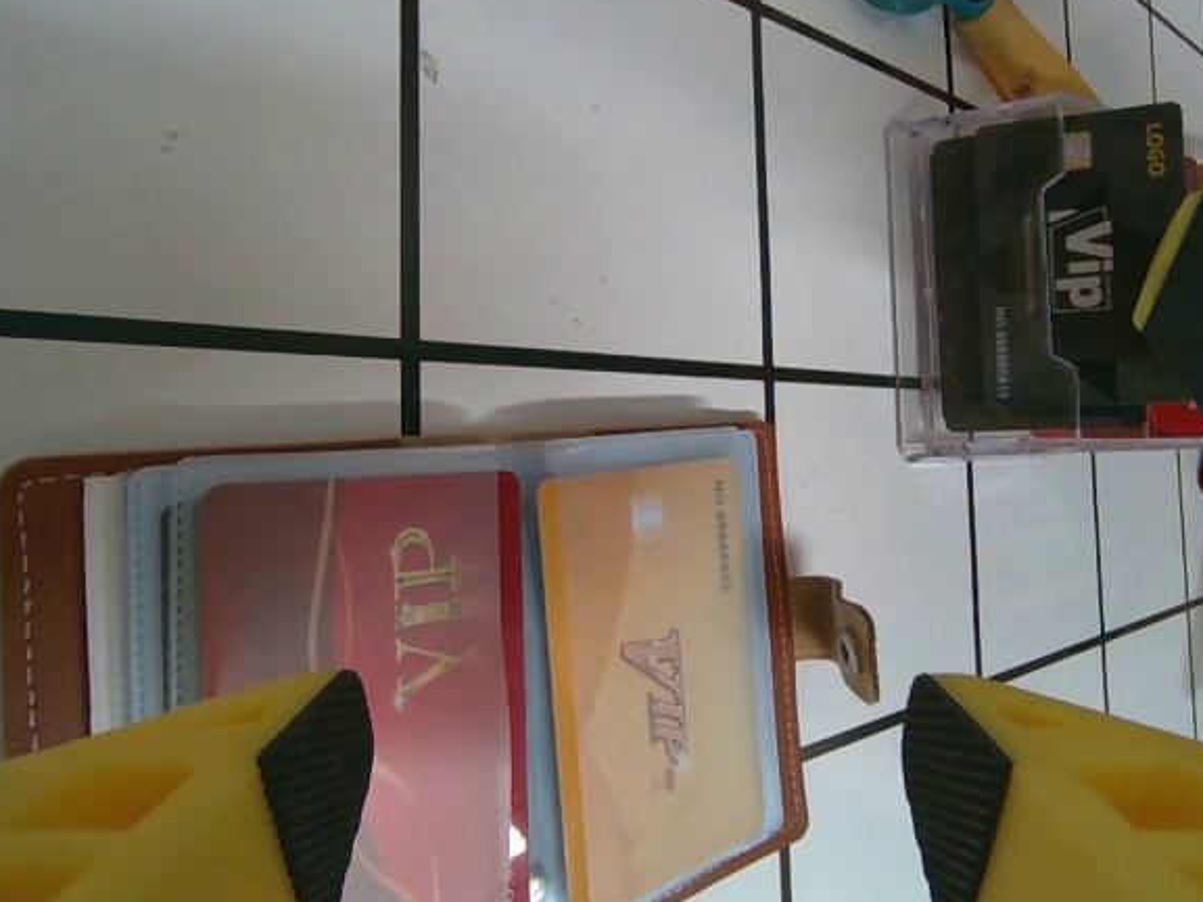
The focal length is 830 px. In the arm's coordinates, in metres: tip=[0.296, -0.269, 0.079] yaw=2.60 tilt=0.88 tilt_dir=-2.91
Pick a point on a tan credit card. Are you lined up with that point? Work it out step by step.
Tan credit card: at (650, 602)
Where the gripper would land if lowered straight down: (410, 643)
Error right in the image ≈ 0.053 m
Error up in the image ≈ 0.004 m
Image right, in the arm's axes = (cos(yaw), sin(yaw)) = (cos(2.60), sin(2.60)) = (-0.857, 0.516)
Image up, in the arm's axes = (-sin(yaw), cos(yaw)) = (-0.516, -0.857)
Move = error right × image right + error up × image up = 0.053 × (-0.857, 0.516) + 0.004 × (-0.516, -0.857) = (-0.047, 0.024) m
New position = tip + move = (0.296, -0.269) + (-0.047, 0.024) = (0.249, -0.245) m
Distance to move = √((-0.047)² + 0.024²) = 0.053 m
Lined up (within 0.02 m)? 0.053 ≥ 0.02, so no
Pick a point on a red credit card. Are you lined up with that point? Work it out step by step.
Red credit card: at (381, 577)
Where the gripper would land if lowered straight down: (410, 643)
Error right in the image ≈ -0.005 m
Error up in the image ≈ 0.011 m
Image right, in the arm's axes = (cos(yaw), sin(yaw)) = (cos(2.60), sin(2.60)) = (-0.857, 0.516)
Image up, in the arm's axes = (-sin(yaw), cos(yaw)) = (-0.516, -0.857)
Move = error right × image right + error up × image up = -0.005 × (-0.857, 0.516) + 0.011 × (-0.516, -0.857) = (-0.001, -0.012) m
New position = tip + move = (0.296, -0.269) + (-0.001, -0.012) = (0.295, -0.281) m
Distance to move = √((-0.001)² + (-0.012)²) = 0.012 m
Lined up (within 0.02 m)? 0.012 < 0.02, so yes
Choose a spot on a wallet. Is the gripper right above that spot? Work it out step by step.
Wallet: at (807, 614)
Where the gripper would land if lowered straight down: (410, 643)
Error right in the image ≈ 0.113 m
Error up in the image ≈ -0.005 m, ignoring height (the point only appears above the landing spot because of the viewpoint)
Image right, in the arm's axes = (cos(yaw), sin(yaw)) = (cos(2.60), sin(2.60)) = (-0.857, 0.516)
Image up, in the arm's axes = (-sin(yaw), cos(yaw)) = (-0.516, -0.857)
Move = error right × image right + error up × image up = 0.113 × (-0.857, 0.516) + (-0.005) × (-0.516, -0.857) = (-0.094, 0.063) m
New position = tip + move = (0.296, -0.269) + (-0.094, 0.063) = (0.202, -0.206) m
Distance to move = √((-0.094)² + 0.063²) = 0.113 m
Lined up (within 0.02 m)? 0.113 ≥ 0.02, so no
